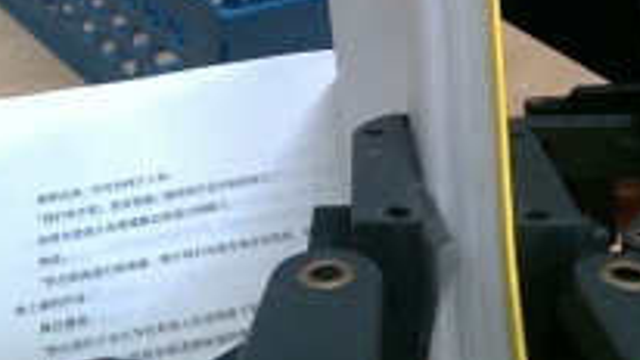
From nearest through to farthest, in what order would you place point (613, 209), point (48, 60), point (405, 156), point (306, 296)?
1. point (306, 296)
2. point (405, 156)
3. point (613, 209)
4. point (48, 60)

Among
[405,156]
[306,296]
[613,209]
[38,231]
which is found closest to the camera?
[306,296]

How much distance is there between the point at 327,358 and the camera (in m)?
0.06

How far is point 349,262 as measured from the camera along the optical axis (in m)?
0.08

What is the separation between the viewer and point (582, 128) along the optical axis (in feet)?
0.75

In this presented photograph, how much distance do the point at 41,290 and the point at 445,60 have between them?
0.510ft

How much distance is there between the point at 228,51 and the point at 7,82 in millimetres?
141

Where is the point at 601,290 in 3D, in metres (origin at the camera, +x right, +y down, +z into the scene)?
(0.030, 0.012, 0.070)

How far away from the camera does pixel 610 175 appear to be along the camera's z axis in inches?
8.95

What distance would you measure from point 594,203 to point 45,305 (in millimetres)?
184

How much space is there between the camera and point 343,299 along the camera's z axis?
7.2 cm

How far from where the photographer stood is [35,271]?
0.20m

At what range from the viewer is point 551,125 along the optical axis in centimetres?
23.7

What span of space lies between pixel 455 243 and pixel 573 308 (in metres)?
0.02

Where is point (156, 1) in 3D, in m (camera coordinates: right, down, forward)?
(-0.071, -0.079, 0.307)

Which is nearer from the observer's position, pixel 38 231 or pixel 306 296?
pixel 306 296

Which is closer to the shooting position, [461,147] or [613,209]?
[461,147]

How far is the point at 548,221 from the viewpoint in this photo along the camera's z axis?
0.265ft

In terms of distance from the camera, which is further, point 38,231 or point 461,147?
point 38,231

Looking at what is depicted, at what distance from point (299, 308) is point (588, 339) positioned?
3.0cm

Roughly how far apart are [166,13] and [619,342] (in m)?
0.28

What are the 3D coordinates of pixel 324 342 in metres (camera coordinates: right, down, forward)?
(0.001, 0.016, 0.065)

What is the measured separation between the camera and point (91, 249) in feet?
0.67
